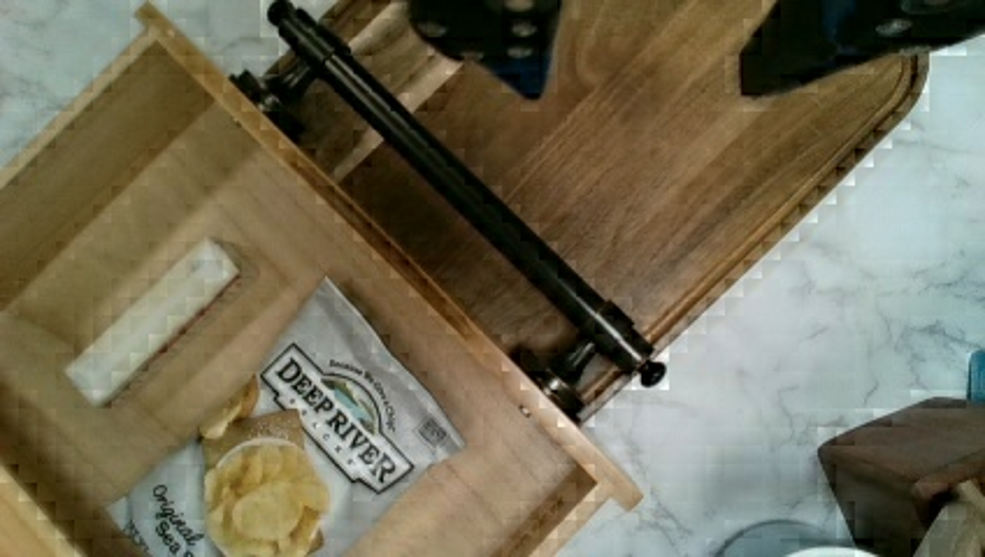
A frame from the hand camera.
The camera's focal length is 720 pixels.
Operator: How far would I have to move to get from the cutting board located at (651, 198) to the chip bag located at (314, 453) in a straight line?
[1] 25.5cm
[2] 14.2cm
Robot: [1]
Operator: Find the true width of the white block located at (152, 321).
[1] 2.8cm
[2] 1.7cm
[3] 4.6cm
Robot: [1]
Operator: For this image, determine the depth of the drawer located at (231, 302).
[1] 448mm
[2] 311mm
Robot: [1]
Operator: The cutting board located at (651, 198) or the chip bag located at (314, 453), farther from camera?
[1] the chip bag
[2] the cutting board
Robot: [2]
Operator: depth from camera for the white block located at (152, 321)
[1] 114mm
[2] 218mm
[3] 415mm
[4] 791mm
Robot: [3]
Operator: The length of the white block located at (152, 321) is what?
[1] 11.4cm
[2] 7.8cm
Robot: [1]
